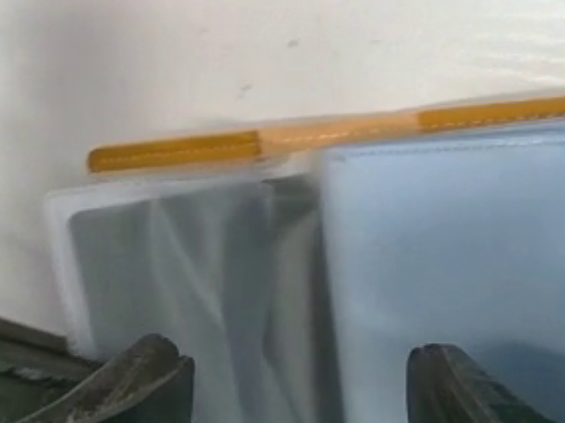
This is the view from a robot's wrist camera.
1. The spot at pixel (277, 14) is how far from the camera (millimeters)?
around 196 mm
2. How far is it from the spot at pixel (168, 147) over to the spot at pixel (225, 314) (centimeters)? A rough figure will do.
around 6 cm
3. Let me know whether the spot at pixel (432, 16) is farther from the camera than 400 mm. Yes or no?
no
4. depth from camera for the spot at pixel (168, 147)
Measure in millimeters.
around 224 mm
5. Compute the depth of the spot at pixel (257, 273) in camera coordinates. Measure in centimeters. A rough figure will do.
around 19 cm
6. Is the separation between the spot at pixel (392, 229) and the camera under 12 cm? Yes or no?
no
